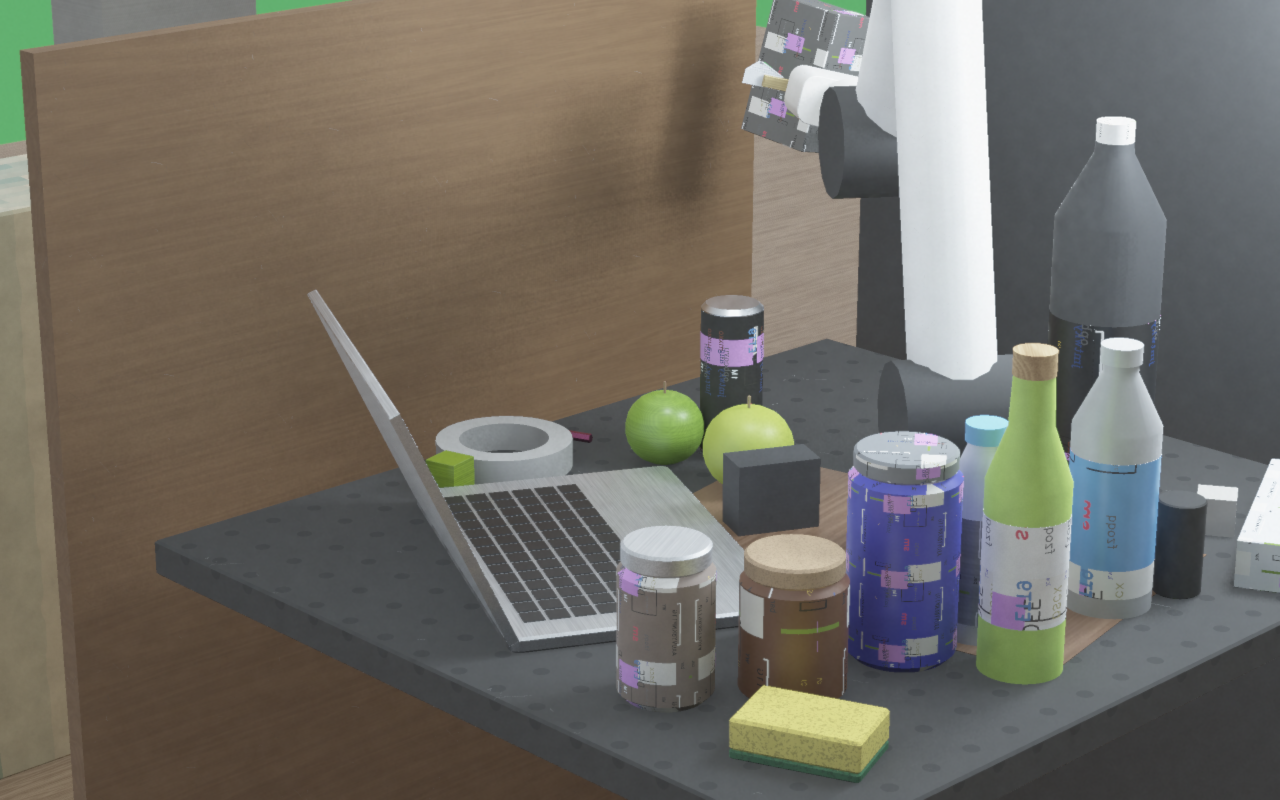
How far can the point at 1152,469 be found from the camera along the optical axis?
1.893 metres

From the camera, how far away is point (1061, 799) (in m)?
2.566

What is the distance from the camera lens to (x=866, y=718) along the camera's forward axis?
1.696 meters

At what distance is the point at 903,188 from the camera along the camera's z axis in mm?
1988

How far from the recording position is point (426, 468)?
5.892ft

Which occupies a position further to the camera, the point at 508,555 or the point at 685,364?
the point at 685,364

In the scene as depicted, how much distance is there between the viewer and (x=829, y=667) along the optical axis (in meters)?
1.762

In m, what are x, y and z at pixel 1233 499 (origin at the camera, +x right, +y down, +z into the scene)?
(0.465, 0.078, 2.070)

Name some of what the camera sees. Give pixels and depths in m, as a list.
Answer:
- jar [665, 619]: 1.742 m
- cube [1220, 509]: 2.072 m

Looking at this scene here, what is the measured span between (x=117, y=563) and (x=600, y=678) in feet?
1.796

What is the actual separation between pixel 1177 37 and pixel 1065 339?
1.113 ft

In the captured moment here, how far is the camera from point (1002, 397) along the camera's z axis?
77.38 inches

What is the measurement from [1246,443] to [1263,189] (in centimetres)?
22.8

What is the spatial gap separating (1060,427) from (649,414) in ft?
1.114

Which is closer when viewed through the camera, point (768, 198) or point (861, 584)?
point (861, 584)

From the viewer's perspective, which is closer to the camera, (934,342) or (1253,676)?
(934,342)

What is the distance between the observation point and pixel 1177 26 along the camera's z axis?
2.273 m

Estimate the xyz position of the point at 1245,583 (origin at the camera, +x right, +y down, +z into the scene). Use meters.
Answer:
(0.453, 0.137, 1.975)
